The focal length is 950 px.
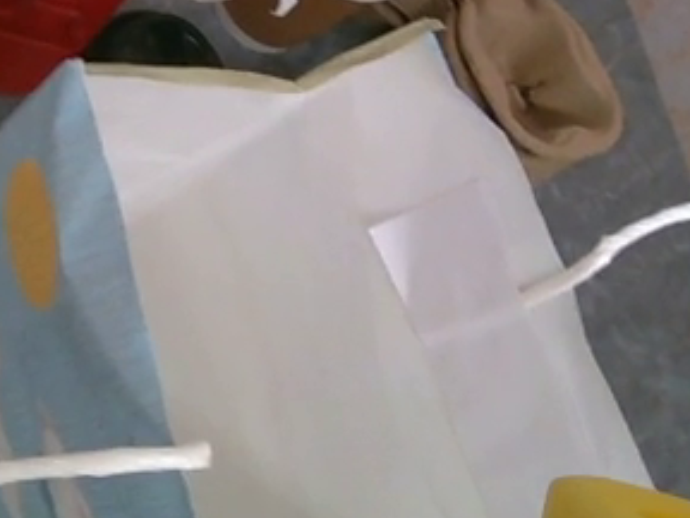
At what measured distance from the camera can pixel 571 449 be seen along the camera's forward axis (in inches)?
9.69

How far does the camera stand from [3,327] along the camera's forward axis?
20.5cm

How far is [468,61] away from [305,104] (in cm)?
32.0

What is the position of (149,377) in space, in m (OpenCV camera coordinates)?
(-0.034, 0.021, 0.165)

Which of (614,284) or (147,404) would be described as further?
(614,284)

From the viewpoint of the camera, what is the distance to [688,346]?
716 mm

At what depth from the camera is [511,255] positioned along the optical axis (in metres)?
0.242

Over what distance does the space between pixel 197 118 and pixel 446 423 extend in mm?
120

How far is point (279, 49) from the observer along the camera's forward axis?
0.551 metres

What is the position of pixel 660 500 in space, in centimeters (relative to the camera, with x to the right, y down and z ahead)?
(2.8, 2.1, 9.0)

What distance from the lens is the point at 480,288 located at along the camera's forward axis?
250mm

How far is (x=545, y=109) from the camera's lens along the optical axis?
57.7 cm

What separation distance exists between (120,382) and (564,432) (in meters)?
0.123

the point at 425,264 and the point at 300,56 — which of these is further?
the point at 300,56

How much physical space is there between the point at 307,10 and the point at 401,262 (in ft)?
0.886

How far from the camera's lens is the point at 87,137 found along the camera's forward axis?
167mm

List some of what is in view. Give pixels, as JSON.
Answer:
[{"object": "string handle", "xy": [63, 473]}]

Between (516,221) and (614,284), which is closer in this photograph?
(516,221)
